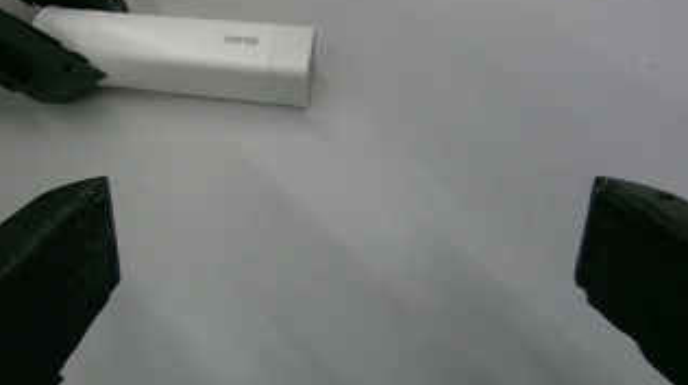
To fit around the white tube at (242, 61), the fingers should spread 0.9 inches.
Physically, the white tube at (242, 61) is about 3.0 inches in length.
The white tube at (242, 61) is at a depth of 5.7 inches.
